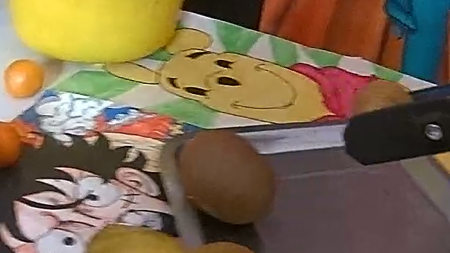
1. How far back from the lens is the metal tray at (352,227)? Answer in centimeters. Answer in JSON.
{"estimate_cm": 34.1}
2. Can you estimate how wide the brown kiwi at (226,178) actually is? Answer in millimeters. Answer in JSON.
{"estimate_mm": 64}
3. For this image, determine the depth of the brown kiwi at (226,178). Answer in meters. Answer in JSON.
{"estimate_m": 0.314}
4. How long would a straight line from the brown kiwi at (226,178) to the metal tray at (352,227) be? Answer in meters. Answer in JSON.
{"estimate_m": 0.093}
